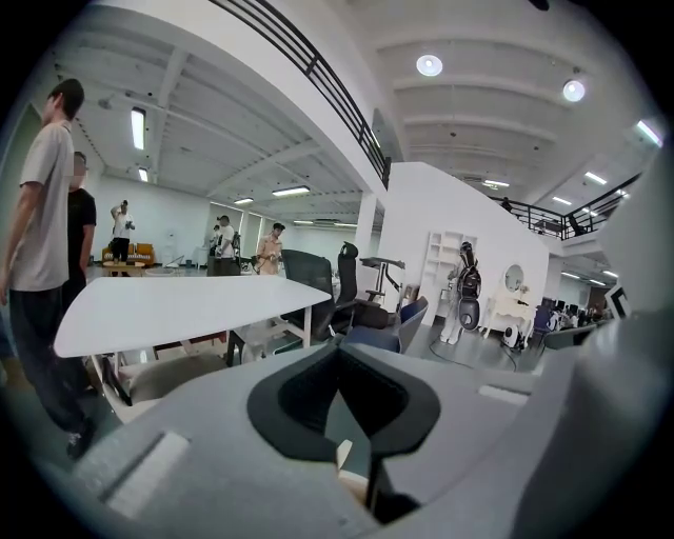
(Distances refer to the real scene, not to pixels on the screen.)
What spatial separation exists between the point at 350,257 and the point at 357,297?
2.813 feet

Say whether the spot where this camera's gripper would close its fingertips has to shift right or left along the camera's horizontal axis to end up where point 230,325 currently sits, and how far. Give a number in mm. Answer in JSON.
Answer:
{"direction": "left", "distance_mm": 342}

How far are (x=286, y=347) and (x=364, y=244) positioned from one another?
2.31 m

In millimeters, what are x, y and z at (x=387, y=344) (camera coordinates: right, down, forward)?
(383, 559, 1056)

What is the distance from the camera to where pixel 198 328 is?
14.31 inches

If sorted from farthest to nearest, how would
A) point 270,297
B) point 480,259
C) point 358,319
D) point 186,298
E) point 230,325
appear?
point 480,259
point 358,319
point 270,297
point 186,298
point 230,325

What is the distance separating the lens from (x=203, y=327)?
37.6cm

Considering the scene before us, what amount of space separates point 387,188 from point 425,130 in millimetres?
3295

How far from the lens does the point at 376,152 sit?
324.6 centimetres

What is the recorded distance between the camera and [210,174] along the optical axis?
3092 mm

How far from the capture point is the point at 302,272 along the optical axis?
44.00 inches

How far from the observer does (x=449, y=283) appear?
9.217ft

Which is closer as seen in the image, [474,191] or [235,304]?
[235,304]

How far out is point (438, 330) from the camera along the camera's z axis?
8.067ft

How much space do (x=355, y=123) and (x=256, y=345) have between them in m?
3.66

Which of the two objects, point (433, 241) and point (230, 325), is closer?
point (230, 325)

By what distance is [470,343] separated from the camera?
194.2 cm

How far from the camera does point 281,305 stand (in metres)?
0.68

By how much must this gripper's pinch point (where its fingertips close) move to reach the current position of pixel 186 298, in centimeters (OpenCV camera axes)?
(-60.9, 7.4, 40.2)

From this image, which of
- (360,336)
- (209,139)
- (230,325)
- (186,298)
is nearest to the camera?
(230,325)

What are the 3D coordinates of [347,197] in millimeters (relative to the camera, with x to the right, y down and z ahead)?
(326, -1755, 3793)

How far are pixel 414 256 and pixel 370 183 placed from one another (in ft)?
5.83

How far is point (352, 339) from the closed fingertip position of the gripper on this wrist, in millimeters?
1090

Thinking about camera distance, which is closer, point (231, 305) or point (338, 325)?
point (231, 305)

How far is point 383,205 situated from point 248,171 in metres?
3.14

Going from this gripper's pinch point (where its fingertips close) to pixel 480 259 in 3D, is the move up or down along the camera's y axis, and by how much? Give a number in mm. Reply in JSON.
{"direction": "up", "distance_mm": 214}

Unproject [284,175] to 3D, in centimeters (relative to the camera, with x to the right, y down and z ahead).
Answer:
(-110.0, -207.5, 321.8)
